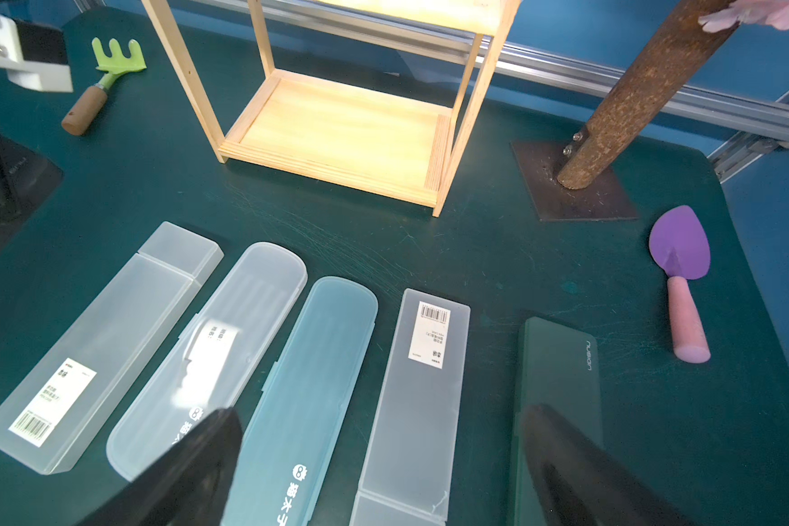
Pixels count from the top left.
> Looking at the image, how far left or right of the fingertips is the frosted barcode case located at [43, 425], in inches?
left by 11.0 in
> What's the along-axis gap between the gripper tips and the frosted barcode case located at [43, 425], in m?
0.104 m
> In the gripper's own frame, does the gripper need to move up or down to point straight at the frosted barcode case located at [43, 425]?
down
